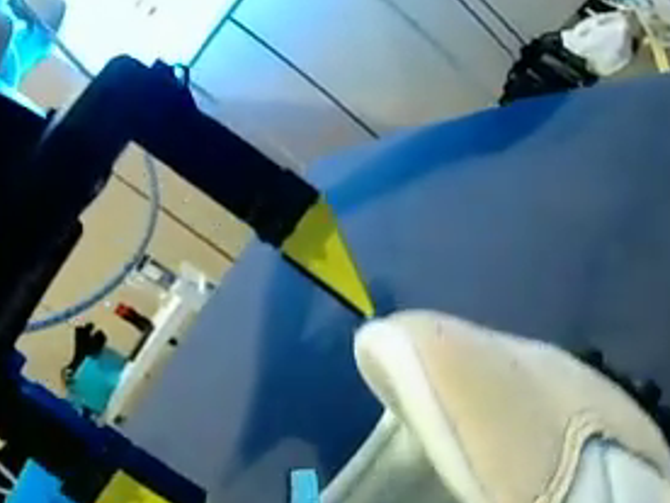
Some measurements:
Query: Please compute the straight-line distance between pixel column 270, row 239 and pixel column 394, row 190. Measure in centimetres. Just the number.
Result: 40.1
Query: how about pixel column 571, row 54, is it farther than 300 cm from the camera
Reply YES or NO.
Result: NO
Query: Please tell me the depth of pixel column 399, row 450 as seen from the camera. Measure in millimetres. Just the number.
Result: 122
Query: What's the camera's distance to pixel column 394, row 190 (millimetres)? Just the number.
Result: 533
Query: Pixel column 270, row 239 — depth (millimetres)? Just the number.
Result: 145
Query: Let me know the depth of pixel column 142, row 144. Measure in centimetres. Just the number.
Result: 14.6
